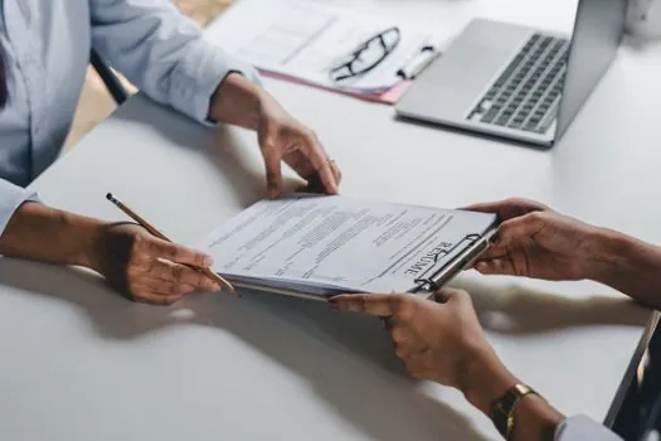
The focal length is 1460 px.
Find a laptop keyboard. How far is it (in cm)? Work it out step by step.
Pixel: (526, 87)
Edge pixels: (497, 125), (564, 39)
Size in pixels = √((564 - 497)² + (125 - 39)²) = 109 px
Physical size ≈ 13.0 cm
Depth = focal length · physical size / size in pixels = 1460 · 13.0 / 109 = 174.1 cm
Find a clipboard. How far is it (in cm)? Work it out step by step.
Pixel: (423, 282)
Edge pixels: (234, 285), (486, 250)
Size in pixels = √((486 - 234)² + (285 - 250)²) = 254 px
Physical size ≈ 24.5 cm
Depth = focal length · physical size / size in pixels = 1460 · 24.5 / 254 = 140.8 cm
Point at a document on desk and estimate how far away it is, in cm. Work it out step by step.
Pixel: (341, 243)
Edge pixels: (198, 246), (492, 226)
Size in pixels = √((492 - 198)² + (246 - 226)²) = 295 px
Physical size ≈ 29.7 cm
Depth = focal length · physical size / size in pixels = 1460 · 29.7 / 295 = 147.0 cm
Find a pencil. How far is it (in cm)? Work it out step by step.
Pixel: (165, 238)
Edge pixels: (106, 194), (236, 292)
Size in pixels = √((236 - 106)² + (292 - 194)²) = 163 px
Physical size ≈ 16.0 cm
Depth = focal length · physical size / size in pixels = 1460 · 16.0 / 163 = 143.3 cm
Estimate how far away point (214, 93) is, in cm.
171.1
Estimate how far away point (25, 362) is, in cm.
140.6
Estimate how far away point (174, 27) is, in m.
1.781
